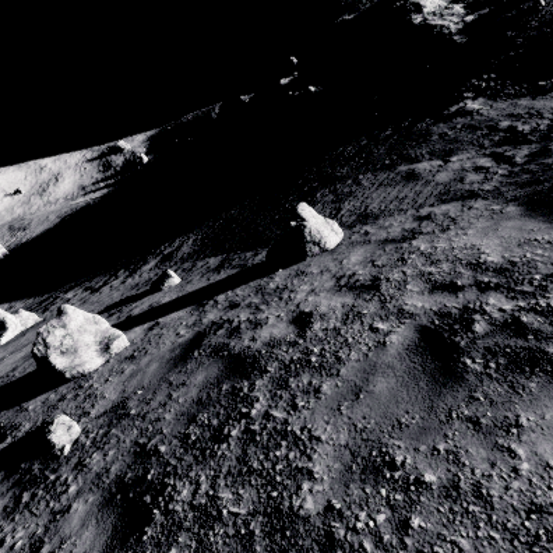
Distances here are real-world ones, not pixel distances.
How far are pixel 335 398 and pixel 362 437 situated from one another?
0.66 meters

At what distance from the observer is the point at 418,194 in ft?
35.2

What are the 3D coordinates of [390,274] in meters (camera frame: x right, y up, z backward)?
(1.69, 0.01, -6.52)

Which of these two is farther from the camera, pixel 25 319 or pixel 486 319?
pixel 25 319

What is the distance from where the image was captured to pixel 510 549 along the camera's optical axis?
6.88ft

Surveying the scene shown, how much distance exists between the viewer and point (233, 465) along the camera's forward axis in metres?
3.75

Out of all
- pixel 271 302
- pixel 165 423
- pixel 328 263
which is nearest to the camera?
pixel 165 423

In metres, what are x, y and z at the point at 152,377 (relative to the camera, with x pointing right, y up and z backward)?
(-1.76, -1.49, -6.47)

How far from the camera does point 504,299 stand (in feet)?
14.7

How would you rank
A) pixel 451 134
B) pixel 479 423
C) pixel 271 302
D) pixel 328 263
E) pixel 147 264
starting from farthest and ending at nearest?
pixel 147 264, pixel 451 134, pixel 328 263, pixel 271 302, pixel 479 423

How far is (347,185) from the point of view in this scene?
14960 mm

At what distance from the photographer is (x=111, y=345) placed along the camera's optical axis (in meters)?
8.49

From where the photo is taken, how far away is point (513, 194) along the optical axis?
795 cm

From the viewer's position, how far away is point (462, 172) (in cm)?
1083

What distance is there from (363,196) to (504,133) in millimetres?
4306

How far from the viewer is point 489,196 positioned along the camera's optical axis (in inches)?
335

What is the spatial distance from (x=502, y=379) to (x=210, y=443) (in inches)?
107

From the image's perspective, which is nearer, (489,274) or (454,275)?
(489,274)

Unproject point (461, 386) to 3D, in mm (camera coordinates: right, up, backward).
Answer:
(1515, -895, -3441)

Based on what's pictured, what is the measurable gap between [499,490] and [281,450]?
1.80 meters

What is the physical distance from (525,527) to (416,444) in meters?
0.96

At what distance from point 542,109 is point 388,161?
15.3 ft

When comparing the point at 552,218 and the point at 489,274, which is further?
the point at 552,218
